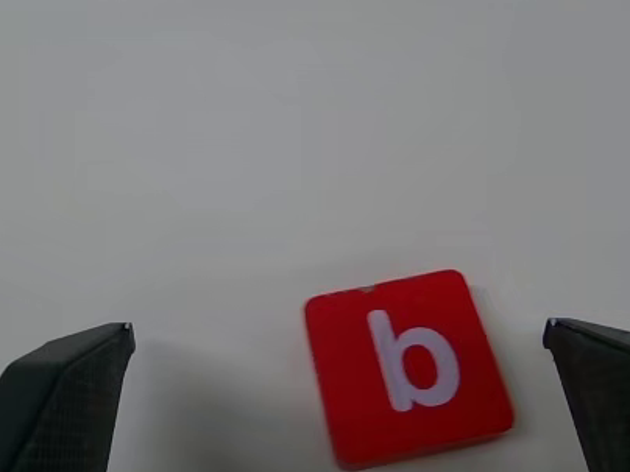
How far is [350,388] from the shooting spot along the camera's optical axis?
11.1 cm

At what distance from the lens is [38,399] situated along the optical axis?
66 mm

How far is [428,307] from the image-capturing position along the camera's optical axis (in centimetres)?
11.9

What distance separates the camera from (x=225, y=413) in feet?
0.38

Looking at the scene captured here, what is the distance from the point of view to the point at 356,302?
12.0 centimetres

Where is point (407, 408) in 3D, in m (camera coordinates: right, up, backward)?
(0.017, -0.031, -0.110)

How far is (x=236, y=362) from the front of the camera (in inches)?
4.85

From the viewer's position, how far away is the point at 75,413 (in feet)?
0.24

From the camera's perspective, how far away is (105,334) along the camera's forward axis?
0.09 meters

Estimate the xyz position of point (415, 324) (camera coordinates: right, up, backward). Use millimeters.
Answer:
(19, -17, -118)

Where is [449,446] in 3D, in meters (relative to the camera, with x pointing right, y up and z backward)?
(0.024, -0.038, -0.111)

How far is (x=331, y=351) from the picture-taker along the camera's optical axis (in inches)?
4.51

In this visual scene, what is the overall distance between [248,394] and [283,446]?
12 mm
